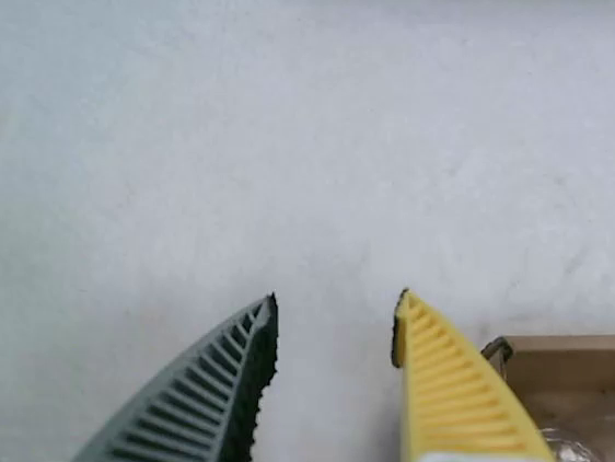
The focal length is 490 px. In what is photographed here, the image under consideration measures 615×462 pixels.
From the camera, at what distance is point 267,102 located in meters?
0.295

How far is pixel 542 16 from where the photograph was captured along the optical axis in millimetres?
331

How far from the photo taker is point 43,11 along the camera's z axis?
1.168 ft

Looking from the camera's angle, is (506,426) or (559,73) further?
(559,73)

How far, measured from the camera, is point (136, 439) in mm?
82

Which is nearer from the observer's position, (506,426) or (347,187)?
(506,426)

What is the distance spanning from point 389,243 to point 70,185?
6.62 inches

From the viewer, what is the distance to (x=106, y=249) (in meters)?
0.239

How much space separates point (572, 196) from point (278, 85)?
0.577 ft

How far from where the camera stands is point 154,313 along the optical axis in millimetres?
219

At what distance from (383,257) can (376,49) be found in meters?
0.156

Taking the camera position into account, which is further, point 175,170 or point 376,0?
point 376,0

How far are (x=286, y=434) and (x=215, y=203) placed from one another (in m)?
0.119

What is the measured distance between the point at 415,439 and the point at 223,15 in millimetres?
328

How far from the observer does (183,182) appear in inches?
10.31

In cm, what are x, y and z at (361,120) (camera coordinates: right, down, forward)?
(3.1, -6.3, 28.3)

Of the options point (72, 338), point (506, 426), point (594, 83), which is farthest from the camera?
point (594, 83)

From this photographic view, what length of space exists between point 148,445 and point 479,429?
0.057m

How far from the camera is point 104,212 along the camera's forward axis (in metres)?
0.252

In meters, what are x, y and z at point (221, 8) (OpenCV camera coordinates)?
(-0.060, -0.156, 0.352)

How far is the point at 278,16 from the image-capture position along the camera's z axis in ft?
1.127

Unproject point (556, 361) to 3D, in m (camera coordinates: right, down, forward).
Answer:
(0.082, 0.043, 0.161)

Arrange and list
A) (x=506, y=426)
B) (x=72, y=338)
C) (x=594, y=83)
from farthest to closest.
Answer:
(x=594, y=83) → (x=72, y=338) → (x=506, y=426)
